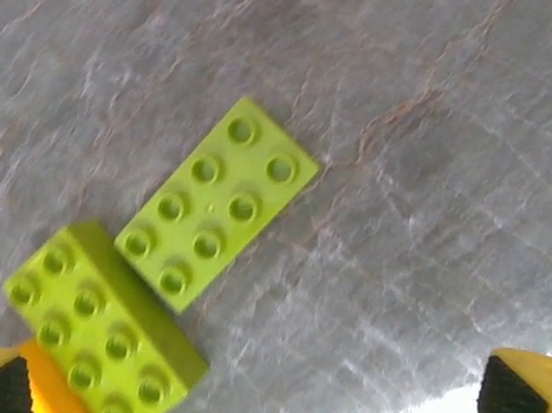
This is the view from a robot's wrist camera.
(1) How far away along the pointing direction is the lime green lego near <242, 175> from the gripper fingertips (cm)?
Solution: 7.6 centimetres.
